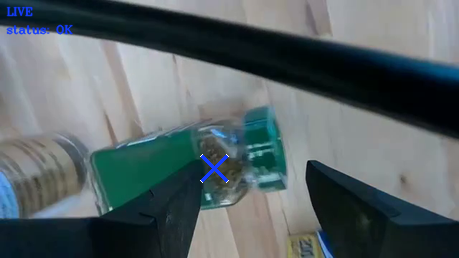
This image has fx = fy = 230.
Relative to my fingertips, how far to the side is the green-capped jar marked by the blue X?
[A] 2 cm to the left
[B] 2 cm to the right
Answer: [A]
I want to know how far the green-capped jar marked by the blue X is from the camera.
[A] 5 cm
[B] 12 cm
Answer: [B]
